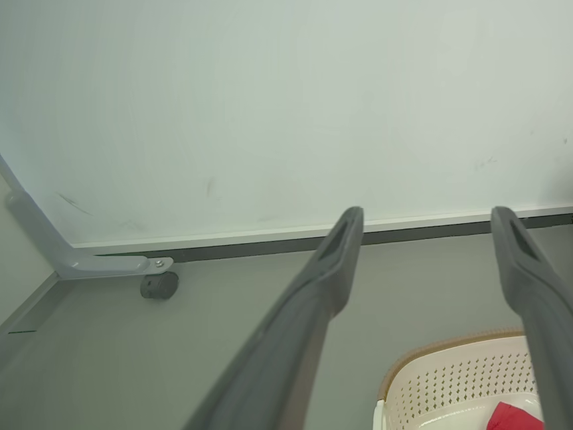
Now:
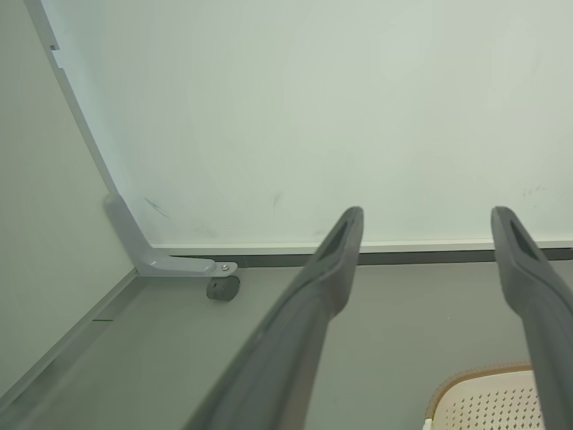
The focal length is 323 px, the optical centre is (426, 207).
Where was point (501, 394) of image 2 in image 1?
[457, 366]
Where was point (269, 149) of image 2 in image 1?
[196, 130]
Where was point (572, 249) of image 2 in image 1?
[525, 219]
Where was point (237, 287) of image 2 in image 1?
[175, 283]
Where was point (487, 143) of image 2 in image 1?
[434, 114]
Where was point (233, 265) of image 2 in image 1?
[168, 260]
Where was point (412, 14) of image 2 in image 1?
out of view
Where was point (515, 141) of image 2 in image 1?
[463, 112]
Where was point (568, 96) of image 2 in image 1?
[514, 63]
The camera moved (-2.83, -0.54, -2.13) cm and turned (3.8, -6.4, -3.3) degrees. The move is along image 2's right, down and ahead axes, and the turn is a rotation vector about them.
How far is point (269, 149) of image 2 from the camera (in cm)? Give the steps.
Same point in image 1: (196, 130)
Lens distortion: too large to triangulate
Estimated depth ≈ 64.3 cm
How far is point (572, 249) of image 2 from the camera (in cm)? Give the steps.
Same point in image 1: (525, 219)
Lens distortion: small
With the camera's turn undone = (525, 219) rotated by (-3.8, 6.4, 3.3) degrees = (565, 249)
Parallax in x = 565 - 572 = -7 px, too small to triangulate
Estimated depth ≈ 83.7 cm
